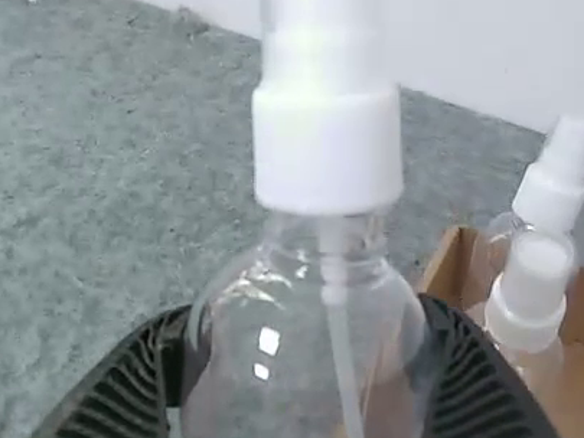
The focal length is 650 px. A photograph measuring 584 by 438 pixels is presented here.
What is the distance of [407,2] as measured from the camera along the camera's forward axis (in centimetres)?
47.8

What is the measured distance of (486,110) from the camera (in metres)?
0.499

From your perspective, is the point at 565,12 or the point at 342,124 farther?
the point at 565,12

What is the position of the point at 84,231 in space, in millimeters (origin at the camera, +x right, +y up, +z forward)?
(-118, -7, 381)

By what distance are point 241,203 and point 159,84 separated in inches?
5.37

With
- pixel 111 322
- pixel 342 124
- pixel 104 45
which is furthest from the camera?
pixel 104 45

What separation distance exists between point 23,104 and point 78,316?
0.617 ft

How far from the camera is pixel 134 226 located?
1.258ft

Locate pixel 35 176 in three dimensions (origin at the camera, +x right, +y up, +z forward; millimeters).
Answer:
(-156, 26, 409)

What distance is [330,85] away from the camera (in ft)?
0.298

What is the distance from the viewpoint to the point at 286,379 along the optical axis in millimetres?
109

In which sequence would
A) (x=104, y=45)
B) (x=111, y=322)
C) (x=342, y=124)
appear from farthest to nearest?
1. (x=104, y=45)
2. (x=111, y=322)
3. (x=342, y=124)

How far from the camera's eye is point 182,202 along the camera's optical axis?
1.304ft

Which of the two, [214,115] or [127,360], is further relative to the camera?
[214,115]

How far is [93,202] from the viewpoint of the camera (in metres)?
0.396

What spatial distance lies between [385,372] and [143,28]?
0.478m

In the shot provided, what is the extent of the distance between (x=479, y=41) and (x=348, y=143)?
41.4 centimetres

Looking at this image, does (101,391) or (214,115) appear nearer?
(101,391)

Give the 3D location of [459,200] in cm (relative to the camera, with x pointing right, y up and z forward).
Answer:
(10.7, 1.1, 41.0)

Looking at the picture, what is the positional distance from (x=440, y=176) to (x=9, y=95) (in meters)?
0.303

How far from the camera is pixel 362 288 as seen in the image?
0.105m

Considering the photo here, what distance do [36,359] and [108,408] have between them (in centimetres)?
25.0

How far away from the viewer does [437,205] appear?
1.332ft
